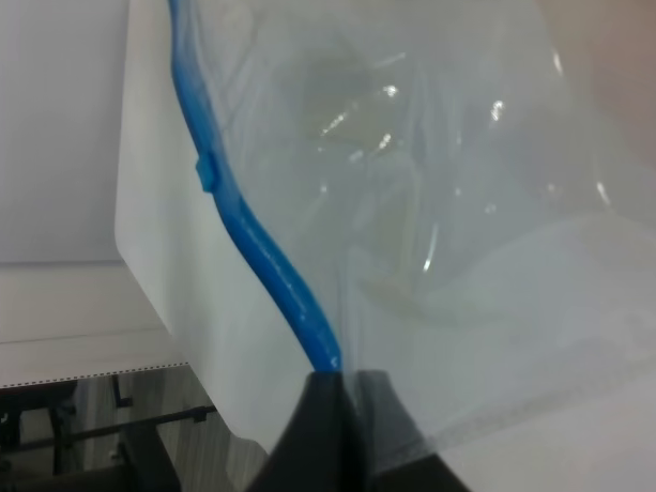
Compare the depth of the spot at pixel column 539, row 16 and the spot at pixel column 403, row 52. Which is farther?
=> The spot at pixel column 403, row 52.
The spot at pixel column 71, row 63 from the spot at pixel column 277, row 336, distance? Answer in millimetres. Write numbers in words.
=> Four hundred twenty-five millimetres.
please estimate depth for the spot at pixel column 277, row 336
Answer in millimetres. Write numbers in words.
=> Four hundred thirty-eight millimetres.
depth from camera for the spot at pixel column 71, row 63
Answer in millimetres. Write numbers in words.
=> Six hundred eighty-eight millimetres.
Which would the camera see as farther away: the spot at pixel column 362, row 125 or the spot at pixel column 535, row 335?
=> The spot at pixel column 362, row 125.
